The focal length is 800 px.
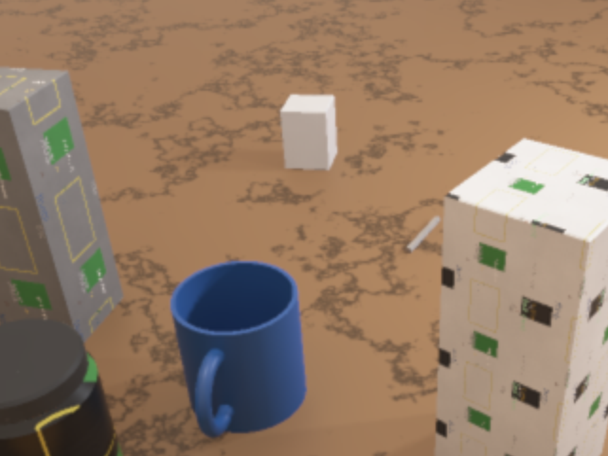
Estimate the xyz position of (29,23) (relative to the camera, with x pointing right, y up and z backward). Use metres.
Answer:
(-0.461, 0.342, -1.387)

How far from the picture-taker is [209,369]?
468mm

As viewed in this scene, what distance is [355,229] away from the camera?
0.734 meters

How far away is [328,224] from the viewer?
0.746 metres

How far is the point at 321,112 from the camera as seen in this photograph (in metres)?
0.809

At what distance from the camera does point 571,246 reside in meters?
0.346

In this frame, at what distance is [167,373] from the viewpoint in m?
0.577

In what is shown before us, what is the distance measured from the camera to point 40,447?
41.8 centimetres

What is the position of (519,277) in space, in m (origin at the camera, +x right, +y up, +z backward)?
(0.100, -0.023, -0.371)

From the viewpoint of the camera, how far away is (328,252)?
70.4cm
